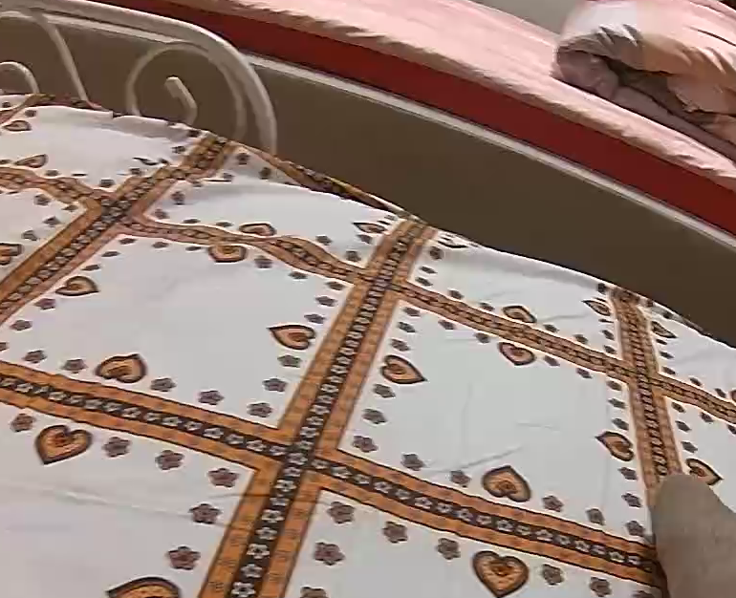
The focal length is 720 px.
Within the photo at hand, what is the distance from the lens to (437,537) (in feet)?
1.011

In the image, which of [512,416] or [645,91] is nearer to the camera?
[512,416]

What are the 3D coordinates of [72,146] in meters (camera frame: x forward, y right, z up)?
(0.568, -0.254, 0.140)

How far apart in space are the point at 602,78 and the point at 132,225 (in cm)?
102.7

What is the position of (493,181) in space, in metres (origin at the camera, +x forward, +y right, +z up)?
(1.136, 0.197, 0.195)

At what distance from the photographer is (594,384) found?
1.551 ft

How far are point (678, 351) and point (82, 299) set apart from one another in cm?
46.3

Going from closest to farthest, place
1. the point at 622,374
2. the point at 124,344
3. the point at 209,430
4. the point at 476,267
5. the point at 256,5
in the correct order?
1. the point at 209,430
2. the point at 124,344
3. the point at 622,374
4. the point at 476,267
5. the point at 256,5

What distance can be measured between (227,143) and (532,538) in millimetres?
465

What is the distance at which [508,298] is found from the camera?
0.547 m

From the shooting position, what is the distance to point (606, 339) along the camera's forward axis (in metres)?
0.542

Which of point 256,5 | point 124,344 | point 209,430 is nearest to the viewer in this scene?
point 209,430

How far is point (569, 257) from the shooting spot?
1.159 metres

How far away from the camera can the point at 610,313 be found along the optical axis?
58.9 centimetres

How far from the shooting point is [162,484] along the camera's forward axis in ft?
0.950

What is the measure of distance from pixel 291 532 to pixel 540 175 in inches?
36.83

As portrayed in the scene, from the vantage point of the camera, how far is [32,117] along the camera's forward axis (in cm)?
60.9

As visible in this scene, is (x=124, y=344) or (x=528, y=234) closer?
(x=124, y=344)

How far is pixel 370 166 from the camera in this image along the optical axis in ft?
3.812

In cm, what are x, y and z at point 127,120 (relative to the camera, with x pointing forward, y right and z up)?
(62.8, -22.5, 17.3)

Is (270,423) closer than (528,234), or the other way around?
(270,423)

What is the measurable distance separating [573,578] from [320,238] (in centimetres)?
30.9

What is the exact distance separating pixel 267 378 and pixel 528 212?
852 mm
